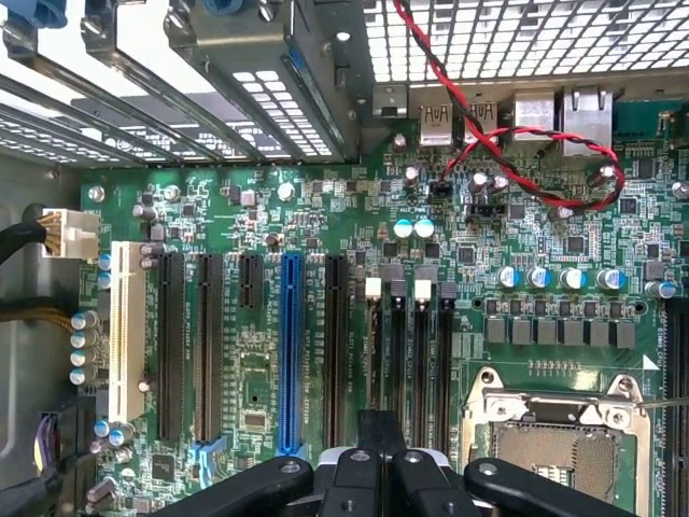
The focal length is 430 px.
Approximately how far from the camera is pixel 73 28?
3.80 inches

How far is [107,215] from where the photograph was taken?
0.216m

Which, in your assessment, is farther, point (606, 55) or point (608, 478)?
point (608, 478)

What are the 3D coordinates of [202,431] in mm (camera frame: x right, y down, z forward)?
(-67, 80, 200)

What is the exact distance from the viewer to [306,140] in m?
0.165

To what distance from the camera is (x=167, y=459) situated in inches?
8.29

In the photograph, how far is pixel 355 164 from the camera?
0.651 feet

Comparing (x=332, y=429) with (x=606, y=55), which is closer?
(x=606, y=55)

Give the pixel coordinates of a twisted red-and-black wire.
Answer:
(517,162)

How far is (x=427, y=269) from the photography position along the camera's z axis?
186mm

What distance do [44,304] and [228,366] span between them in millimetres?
92

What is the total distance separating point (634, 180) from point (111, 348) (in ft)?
0.810

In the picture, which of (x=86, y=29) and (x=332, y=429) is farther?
(x=332, y=429)

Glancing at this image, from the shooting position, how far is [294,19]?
91 mm

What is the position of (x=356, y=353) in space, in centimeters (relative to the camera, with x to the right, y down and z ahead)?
(0.6, 4.2, 19.7)

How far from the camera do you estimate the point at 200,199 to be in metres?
0.209

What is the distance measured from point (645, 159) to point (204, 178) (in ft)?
0.654

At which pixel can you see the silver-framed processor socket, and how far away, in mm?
(554, 442), 182 mm

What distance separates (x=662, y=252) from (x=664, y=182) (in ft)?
0.098
